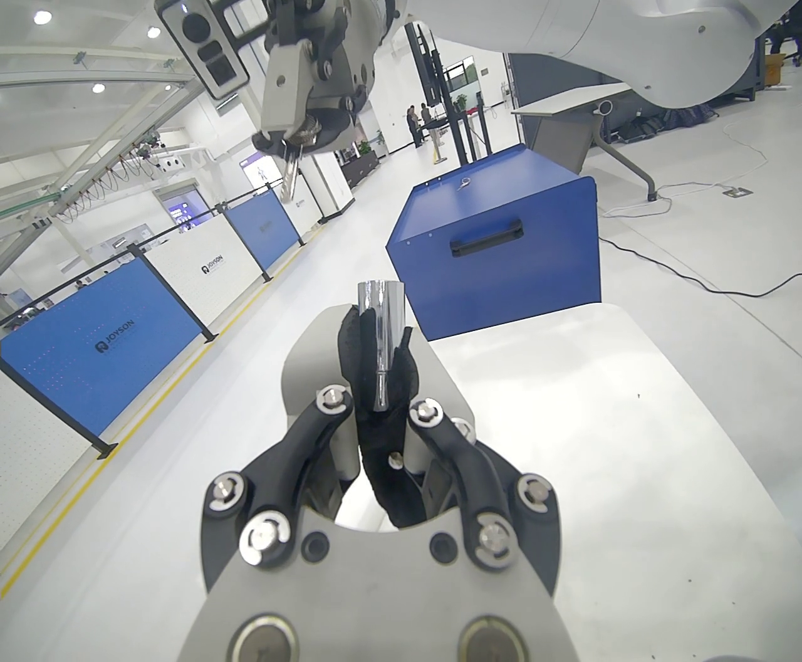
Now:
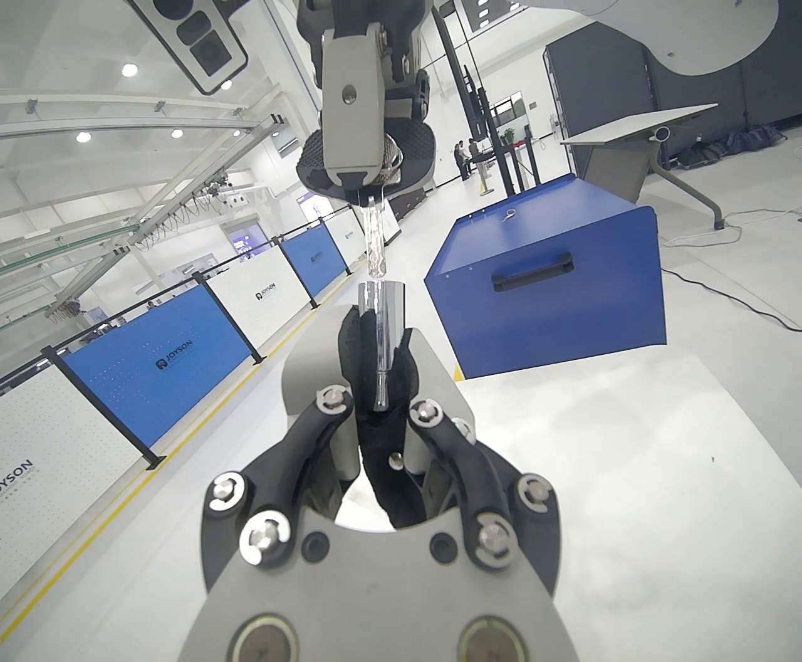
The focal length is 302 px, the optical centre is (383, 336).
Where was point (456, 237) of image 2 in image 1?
[414, 205]
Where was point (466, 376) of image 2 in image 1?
[428, 338]
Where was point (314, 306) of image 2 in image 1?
[267, 279]
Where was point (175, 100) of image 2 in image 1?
[96, 50]
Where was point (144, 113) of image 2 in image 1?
[61, 65]
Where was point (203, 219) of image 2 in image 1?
[133, 185]
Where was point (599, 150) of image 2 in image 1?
[547, 121]
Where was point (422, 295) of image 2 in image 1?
[384, 263]
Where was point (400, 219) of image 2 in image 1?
[353, 187]
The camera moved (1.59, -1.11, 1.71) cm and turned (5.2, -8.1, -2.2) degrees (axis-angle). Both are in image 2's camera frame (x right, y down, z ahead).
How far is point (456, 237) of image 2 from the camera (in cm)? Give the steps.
In image 1: (414, 205)
Lens distortion: small
Without the rotation = (414, 205) rotated by (-5.2, 8.1, 2.2) degrees = (461, 236)
Disparity in x = 461 − 456 = 5 px, too small to triangulate
Depth by eye ≈ 94.7 cm
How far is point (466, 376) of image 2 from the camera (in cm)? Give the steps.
In image 1: (428, 338)
Lens distortion: small
Without the rotation = (428, 338) rotated by (-5.2, 8.1, 2.2) degrees = (473, 369)
Disparity in x = 473 − 466 = 7 px, too small to triangulate
Depth by eye ≈ 72.7 cm
